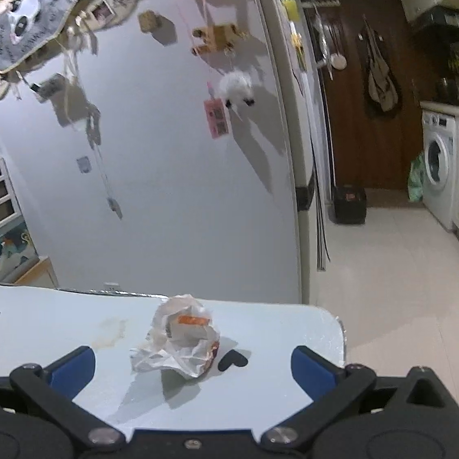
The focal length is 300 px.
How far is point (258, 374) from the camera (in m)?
0.255
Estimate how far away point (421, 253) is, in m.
1.560
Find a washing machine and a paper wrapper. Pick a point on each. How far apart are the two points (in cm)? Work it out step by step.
Washing machine: at (438, 190), depth ≈ 171.7 cm
Paper wrapper: at (181, 341), depth ≈ 26.9 cm
Difference in the image plane ≈ 200.7 cm
Depth difference = 171.7 - 26.9 = 144.8 cm
Total distance = sqrt(difference in the image plane^2 + depth difference^2) = sqrt(200.7^2 + 144.8^2) = 247.5 cm
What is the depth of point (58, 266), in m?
1.311
